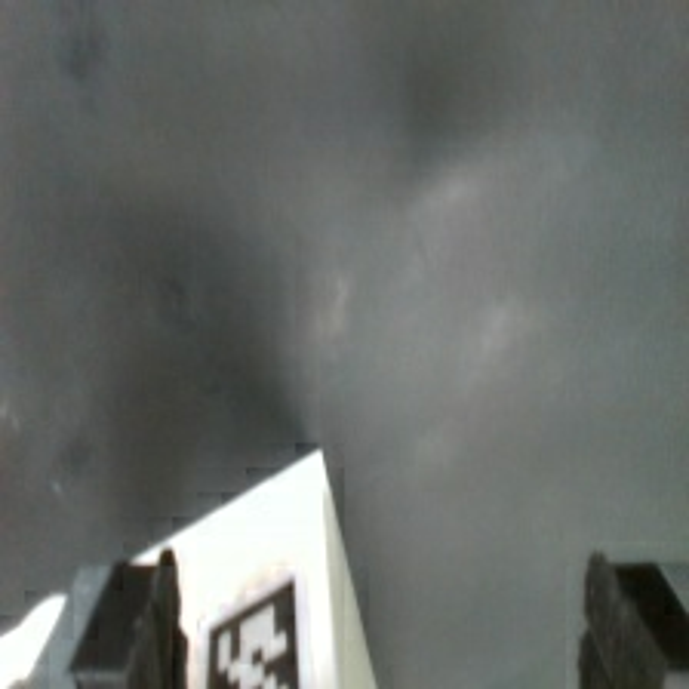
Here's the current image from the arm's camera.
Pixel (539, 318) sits 12.7 centimetres from the camera.
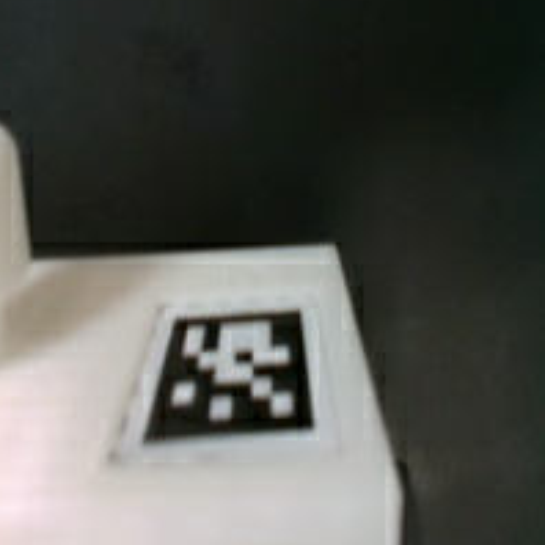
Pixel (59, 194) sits 10.1 centimetres from the camera.
